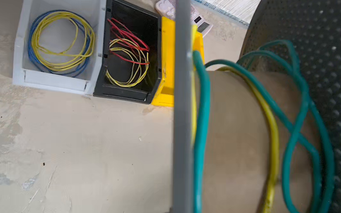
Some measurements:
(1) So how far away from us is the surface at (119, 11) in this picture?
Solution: Estimated at 44.8 centimetres.
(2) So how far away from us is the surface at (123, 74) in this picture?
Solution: Estimated at 48.5 centimetres.
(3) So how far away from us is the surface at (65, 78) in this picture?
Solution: Estimated at 38.2 centimetres.
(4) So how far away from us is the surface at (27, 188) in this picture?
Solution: Estimated at 36.2 centimetres.
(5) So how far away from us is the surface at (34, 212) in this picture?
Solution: Estimated at 36.1 centimetres.
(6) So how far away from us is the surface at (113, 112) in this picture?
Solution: Estimated at 46.0 centimetres.
